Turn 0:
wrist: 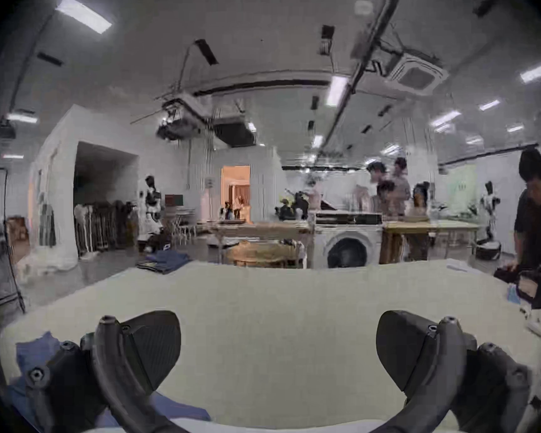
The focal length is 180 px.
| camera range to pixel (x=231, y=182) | 6.6 meters |
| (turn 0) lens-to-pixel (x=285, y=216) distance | 2.8 meters |
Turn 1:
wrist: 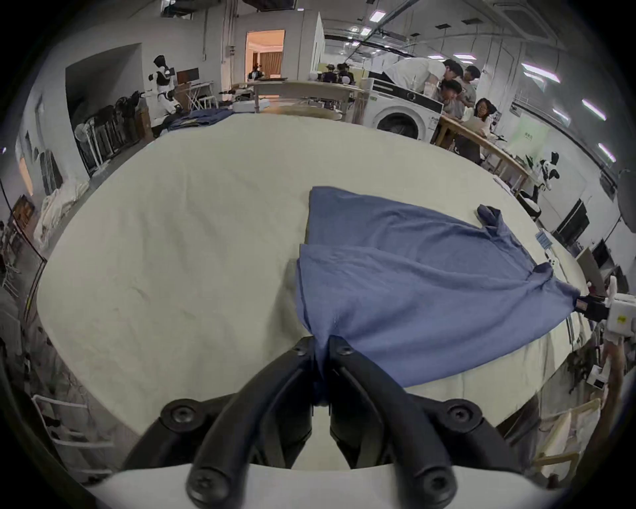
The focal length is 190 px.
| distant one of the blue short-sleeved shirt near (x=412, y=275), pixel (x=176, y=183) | pixel (x=176, y=183) |
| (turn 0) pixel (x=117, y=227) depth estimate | 3.4 meters |
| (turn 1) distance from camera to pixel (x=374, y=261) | 0.2 meters |
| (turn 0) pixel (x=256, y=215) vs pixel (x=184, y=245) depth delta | 2.5 meters |
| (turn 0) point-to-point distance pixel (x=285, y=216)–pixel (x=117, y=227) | 4.1 meters |
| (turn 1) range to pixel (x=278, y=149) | 0.4 meters |
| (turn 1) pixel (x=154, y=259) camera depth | 0.2 meters |
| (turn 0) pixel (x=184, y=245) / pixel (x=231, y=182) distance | 3.4 meters |
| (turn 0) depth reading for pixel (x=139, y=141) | 3.7 meters |
